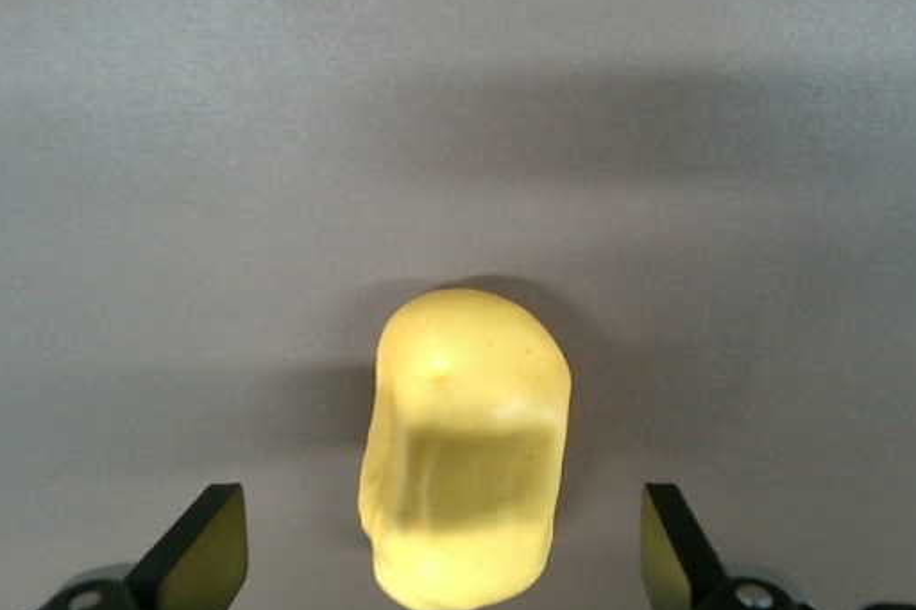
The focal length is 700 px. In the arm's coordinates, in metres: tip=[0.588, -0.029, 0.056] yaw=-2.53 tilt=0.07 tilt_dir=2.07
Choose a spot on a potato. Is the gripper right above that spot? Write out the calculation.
Potato: pixel (466, 458)
Where the gripper would land: (446, 521)
Error right in the picture ≈ 0.005 m
Error up in the picture ≈ 0.017 m
Picture right, in the arm's axes = (cos(yaw), sin(yaw)) = (cos(-2.53), sin(-2.53)) = (-0.819, -0.574)
Picture up, in the arm's axes = (-sin(yaw), cos(yaw)) = (0.574, -0.819)
Move = error right · picture right + error up · picture up = 0.005 · (-0.819, -0.574) + 0.017 · (0.574, -0.819) = (0.006, -0.017) m
New position = tip + move = (0.588, -0.029) + (0.006, -0.017) = (0.594, -0.046) m
Distance to move = √(0.006² + (-0.017)²) = 0.018 m
Lined up (within 0.02 m)? 0.018 < 0.02, so yes
